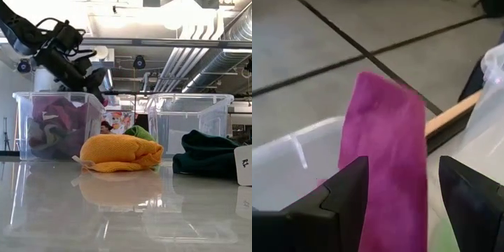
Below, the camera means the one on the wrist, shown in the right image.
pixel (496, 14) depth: 279 cm
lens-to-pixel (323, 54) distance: 199 cm
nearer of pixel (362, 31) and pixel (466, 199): pixel (466, 199)
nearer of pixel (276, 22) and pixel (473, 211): pixel (473, 211)
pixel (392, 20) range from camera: 253 cm
